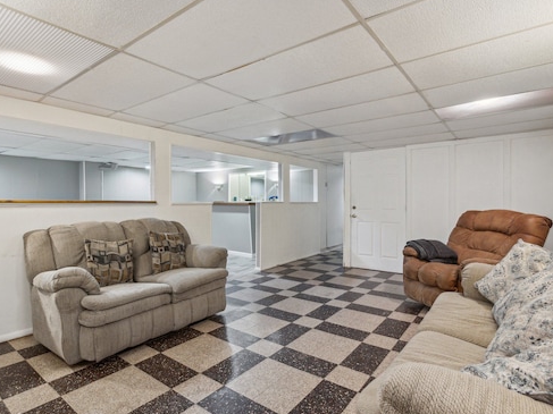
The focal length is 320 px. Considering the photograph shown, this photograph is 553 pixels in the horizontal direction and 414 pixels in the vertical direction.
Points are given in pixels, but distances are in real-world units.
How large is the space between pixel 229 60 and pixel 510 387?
2.12 metres

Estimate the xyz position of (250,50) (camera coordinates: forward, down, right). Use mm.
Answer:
(1974, -964, -166)

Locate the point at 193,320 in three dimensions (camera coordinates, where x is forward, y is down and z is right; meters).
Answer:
(2.83, 1.04, -0.76)

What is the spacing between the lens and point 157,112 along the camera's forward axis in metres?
3.19

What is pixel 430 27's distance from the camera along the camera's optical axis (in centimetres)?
179

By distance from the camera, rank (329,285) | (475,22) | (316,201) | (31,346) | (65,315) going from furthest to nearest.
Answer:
(316,201) → (329,285) → (31,346) → (65,315) → (475,22)

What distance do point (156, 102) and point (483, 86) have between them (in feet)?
9.12

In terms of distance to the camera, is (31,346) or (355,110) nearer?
(31,346)

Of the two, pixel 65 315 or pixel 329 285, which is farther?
pixel 329 285

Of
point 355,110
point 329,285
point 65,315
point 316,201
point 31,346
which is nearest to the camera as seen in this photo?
point 65,315

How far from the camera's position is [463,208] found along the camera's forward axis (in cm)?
481

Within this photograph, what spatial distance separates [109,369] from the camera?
2.13 metres

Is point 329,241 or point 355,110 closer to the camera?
point 355,110

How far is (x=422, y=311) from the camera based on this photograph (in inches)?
133

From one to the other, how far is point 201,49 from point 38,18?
0.84 m

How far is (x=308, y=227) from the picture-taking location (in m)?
6.59

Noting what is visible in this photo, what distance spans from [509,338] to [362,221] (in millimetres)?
4414

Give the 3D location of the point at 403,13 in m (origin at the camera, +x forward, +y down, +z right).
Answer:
(1.65, -0.97, 0.63)

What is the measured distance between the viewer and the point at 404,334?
110 inches

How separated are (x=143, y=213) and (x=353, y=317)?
8.46 feet

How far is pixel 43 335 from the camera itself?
2324mm

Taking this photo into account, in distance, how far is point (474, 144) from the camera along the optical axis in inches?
187

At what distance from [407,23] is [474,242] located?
2977mm
